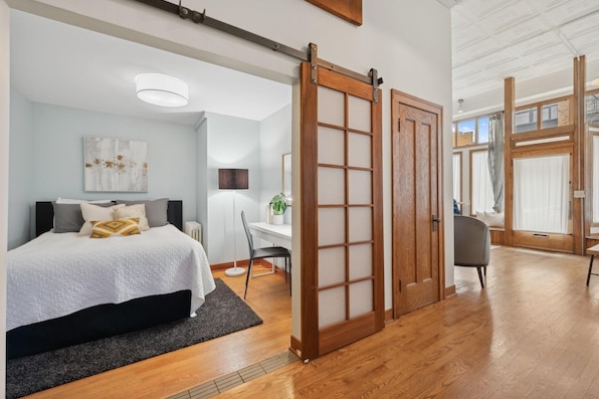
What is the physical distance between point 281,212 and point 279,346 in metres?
2.10

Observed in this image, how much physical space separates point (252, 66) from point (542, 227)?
6.66 metres

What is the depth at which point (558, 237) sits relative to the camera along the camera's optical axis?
5211 millimetres

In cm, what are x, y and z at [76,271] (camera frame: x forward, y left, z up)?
(205, 179, -58)

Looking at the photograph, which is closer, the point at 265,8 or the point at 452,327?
the point at 265,8

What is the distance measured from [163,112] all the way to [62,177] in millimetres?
1776

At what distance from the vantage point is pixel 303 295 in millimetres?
1849

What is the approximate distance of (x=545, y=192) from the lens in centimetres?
538

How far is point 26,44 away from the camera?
232cm

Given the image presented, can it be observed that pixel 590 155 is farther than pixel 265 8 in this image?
Yes

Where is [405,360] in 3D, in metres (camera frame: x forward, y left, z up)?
(1.86, -0.76, -1.15)

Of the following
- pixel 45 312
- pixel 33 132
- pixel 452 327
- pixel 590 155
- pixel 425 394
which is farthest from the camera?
pixel 590 155

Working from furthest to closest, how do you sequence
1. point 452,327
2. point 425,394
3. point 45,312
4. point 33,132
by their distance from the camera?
1. point 33,132
2. point 452,327
3. point 45,312
4. point 425,394

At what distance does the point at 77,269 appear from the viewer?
81.0 inches

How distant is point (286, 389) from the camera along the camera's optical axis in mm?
1582

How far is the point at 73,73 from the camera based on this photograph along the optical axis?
288cm

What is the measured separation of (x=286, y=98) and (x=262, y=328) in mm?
3032

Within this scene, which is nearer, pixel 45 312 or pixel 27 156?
pixel 45 312

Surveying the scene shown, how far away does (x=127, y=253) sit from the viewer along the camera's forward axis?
2.26m

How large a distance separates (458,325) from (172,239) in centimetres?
286

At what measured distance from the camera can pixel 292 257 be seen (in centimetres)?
199

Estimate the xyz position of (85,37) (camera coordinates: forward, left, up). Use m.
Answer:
(2.25, 1.88, 1.42)

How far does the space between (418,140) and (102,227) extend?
3682mm
